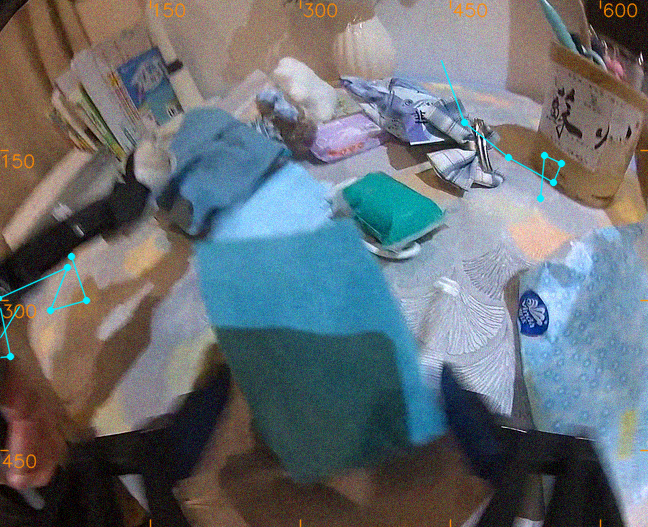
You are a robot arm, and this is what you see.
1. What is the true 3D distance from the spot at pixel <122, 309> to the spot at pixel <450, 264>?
0.244 metres.
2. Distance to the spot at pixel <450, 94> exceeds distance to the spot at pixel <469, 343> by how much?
0.186 metres.
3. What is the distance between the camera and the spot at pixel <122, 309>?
0.186 metres.
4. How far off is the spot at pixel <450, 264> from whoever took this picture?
0.148 metres.
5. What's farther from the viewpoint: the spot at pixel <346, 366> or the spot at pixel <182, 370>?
The spot at pixel <182, 370>.
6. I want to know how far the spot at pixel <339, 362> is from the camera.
0.114 metres.
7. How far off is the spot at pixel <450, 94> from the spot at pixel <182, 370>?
0.424 metres.
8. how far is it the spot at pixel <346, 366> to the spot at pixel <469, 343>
0.062 metres.
